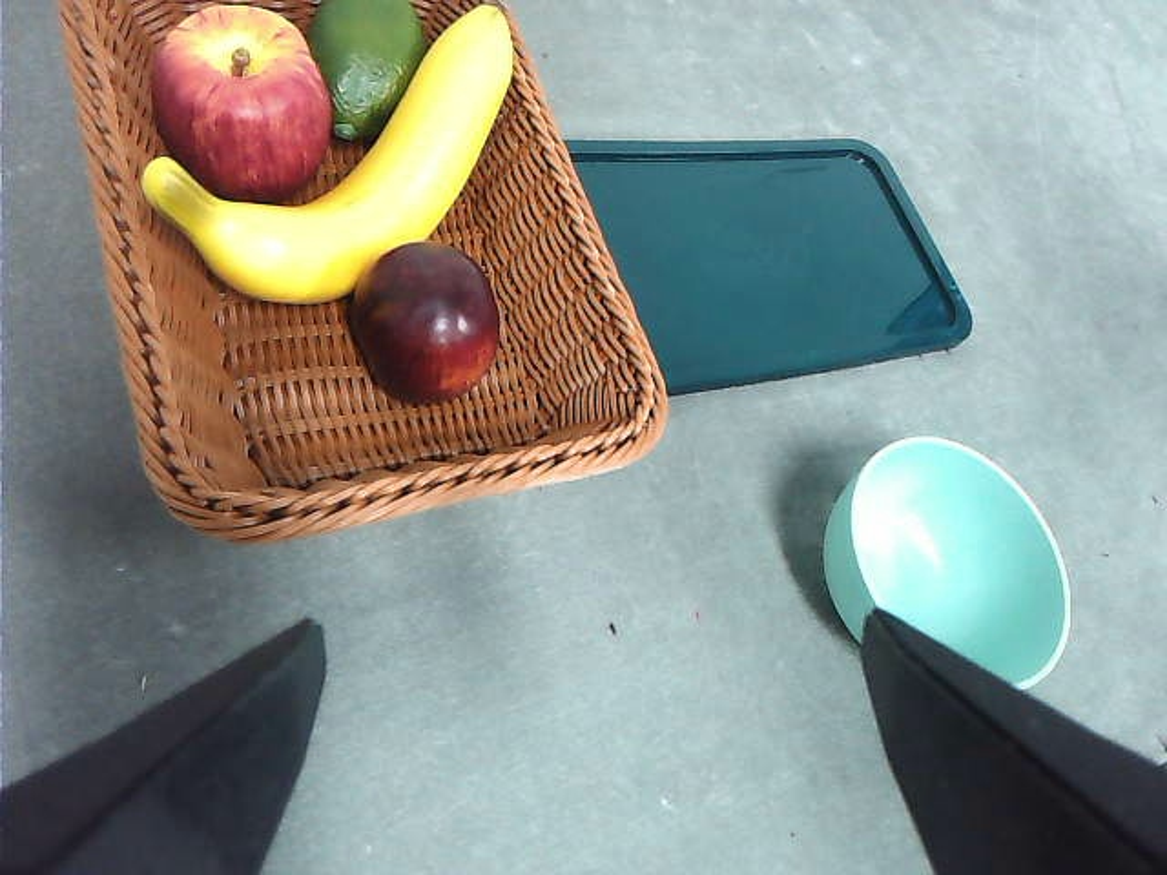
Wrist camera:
* **estimated width of the plum (centimeters):** 5.8
* **distance between the counter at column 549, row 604 and the basket at column 602, row 391 (centimeters):** 9.6
